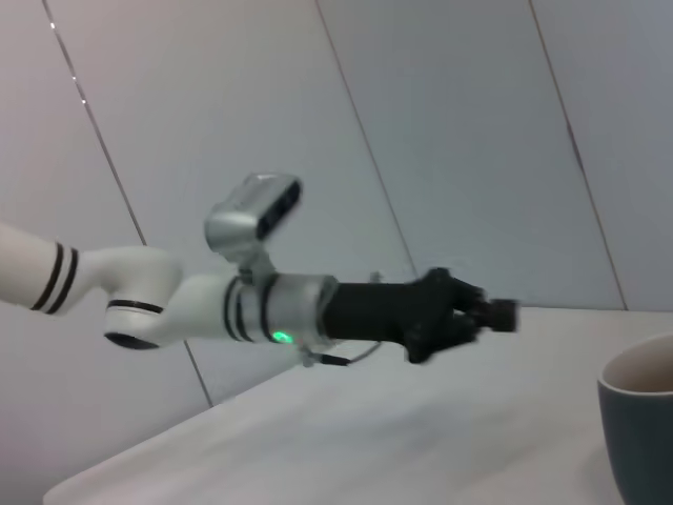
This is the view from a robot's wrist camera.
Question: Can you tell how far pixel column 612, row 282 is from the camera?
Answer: about 68.7 cm

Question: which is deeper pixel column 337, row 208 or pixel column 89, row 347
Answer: pixel column 337, row 208

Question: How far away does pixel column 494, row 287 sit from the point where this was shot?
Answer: about 86.0 cm

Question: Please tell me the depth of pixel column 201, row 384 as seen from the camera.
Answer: about 88.5 cm

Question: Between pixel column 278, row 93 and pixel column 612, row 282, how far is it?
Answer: about 53.4 cm

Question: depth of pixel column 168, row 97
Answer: about 87.7 cm

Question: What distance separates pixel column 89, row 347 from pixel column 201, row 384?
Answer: about 15.4 cm

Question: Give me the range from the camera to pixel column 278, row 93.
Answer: about 94.3 cm

